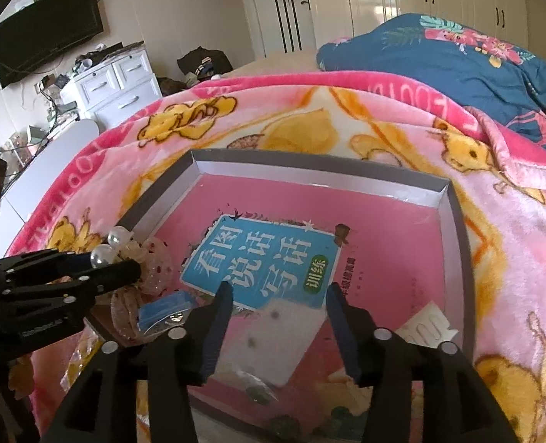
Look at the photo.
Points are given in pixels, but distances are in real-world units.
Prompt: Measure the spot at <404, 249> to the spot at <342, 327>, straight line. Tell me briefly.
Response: That's roughly 12.5cm.

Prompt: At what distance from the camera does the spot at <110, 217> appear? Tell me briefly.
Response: I'd estimate 27.5cm.

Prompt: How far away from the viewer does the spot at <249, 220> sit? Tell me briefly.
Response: It's about 22.7cm away.

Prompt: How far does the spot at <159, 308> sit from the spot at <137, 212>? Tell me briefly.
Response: Roughly 13.0cm in a straight line.

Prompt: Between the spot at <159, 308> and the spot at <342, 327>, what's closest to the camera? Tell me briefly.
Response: The spot at <342, 327> is nearer.

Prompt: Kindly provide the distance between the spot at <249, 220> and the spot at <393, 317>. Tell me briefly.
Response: It's about 15.3cm.

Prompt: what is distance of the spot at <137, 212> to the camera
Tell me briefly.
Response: The depth is 22.5cm.

